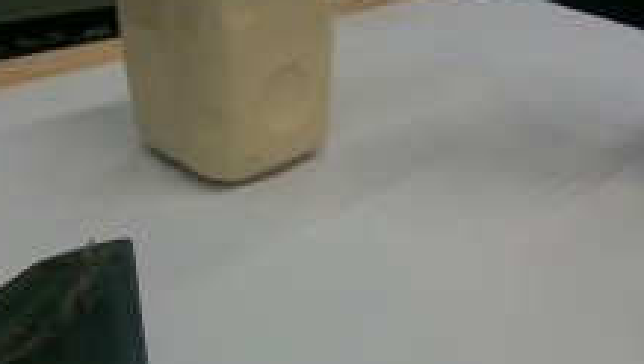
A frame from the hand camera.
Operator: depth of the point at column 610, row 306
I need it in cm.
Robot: 25.4cm
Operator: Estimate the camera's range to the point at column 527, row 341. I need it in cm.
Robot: 23.5cm
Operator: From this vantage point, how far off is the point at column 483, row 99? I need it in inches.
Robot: 17.3in
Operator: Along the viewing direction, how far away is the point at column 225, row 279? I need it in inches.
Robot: 10.4in
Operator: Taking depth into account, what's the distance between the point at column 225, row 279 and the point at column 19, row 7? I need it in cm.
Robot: 166.6cm
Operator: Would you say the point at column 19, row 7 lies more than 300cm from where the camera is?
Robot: no
